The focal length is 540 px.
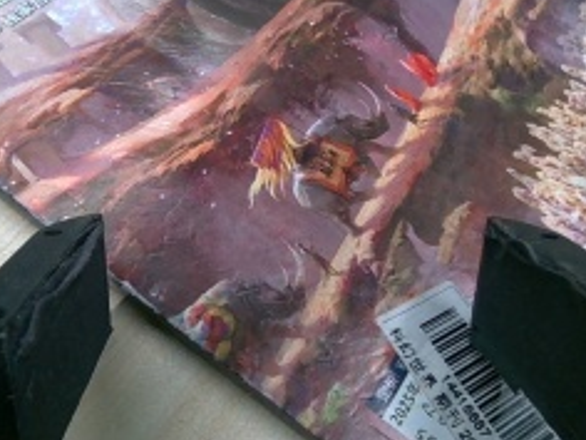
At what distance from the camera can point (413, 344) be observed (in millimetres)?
103

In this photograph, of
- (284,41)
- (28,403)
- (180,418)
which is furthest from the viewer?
(284,41)

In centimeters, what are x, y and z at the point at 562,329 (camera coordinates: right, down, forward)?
(3.6, 1.5, 7.4)

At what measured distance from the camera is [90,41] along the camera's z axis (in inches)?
5.03

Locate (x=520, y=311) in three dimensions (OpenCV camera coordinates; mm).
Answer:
(33, 14, 82)

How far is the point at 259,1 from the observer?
145mm

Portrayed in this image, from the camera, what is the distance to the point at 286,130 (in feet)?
0.405

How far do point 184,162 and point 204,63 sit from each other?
0.099 ft

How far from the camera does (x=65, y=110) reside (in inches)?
4.58

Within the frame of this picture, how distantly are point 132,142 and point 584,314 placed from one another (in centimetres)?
8.9

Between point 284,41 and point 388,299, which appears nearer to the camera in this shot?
point 388,299

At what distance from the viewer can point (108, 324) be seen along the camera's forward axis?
8.8 centimetres

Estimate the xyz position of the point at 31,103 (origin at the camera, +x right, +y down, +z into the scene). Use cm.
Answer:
(-5.8, -2.6, 11.6)

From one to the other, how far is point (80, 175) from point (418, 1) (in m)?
0.106

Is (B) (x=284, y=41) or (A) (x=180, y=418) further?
(B) (x=284, y=41)

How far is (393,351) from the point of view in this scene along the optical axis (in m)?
0.101

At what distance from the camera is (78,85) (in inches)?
4.73

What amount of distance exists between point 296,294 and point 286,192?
2.3cm

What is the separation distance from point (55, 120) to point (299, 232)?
0.059 m

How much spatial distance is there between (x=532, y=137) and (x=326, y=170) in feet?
0.175

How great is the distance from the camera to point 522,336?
0.082 meters

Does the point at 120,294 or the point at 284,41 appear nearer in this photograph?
the point at 120,294

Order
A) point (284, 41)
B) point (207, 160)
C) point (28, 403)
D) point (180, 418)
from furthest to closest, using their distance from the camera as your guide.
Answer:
point (284, 41) → point (207, 160) → point (180, 418) → point (28, 403)
